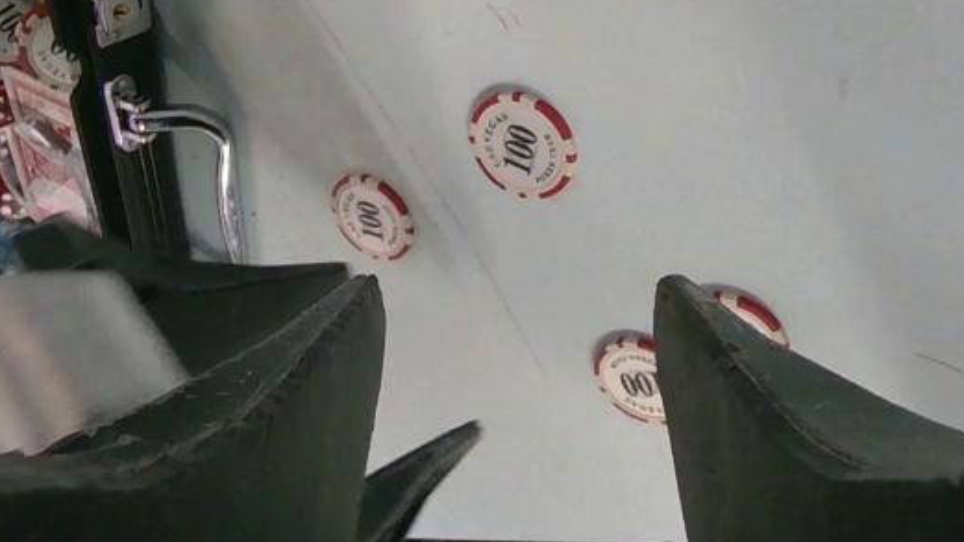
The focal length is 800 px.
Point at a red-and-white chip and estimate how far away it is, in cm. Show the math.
Location: (372, 217)
Endpoints: (339, 182), (407, 250)
Apparent size = √((407 − 339)² + (250 − 182)²) = 96 px
Physical size ≈ 4.0 cm
Depth = focal length × physical size ÷ apparent size = 800 × 4.0 ÷ 96 = 33.3 cm
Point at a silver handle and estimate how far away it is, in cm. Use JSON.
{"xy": [139, 121], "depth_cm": 32.3}
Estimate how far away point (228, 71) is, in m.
0.329
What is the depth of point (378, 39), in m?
0.283
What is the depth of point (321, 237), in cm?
35.4
